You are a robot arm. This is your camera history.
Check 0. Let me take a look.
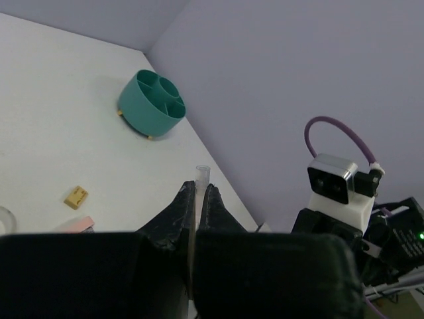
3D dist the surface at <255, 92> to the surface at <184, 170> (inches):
12.4
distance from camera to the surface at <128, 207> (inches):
18.9
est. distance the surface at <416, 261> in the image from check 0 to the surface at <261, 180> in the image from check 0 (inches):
21.9
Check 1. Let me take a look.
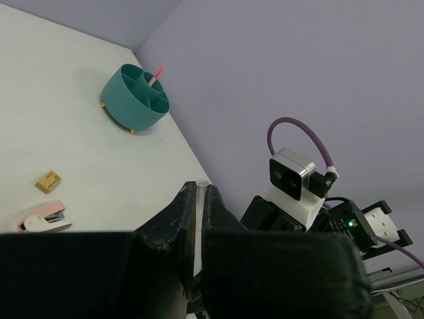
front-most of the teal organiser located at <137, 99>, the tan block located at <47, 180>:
tan block
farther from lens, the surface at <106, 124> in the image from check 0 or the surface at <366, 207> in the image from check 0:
surface at <106, 124> in the image from check 0
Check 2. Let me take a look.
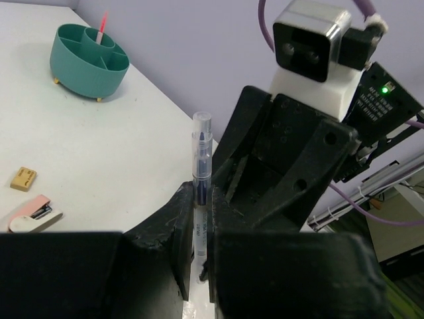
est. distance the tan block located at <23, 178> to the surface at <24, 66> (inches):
11.1
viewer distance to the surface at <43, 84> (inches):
20.5
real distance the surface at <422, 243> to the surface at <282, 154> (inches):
128.0
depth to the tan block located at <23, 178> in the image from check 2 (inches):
14.7
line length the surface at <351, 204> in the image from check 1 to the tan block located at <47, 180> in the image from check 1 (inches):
16.7
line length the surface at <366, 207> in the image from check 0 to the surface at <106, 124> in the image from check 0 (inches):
19.8
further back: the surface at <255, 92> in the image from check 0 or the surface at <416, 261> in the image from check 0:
surface at <255, 92> in the image from check 0
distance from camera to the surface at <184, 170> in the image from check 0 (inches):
26.8
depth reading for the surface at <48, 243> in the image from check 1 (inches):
1.3
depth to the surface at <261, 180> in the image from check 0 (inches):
32.0
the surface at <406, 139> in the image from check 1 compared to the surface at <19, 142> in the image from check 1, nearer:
surface at <19, 142> in the image from check 1
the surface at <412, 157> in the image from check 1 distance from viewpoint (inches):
24.5
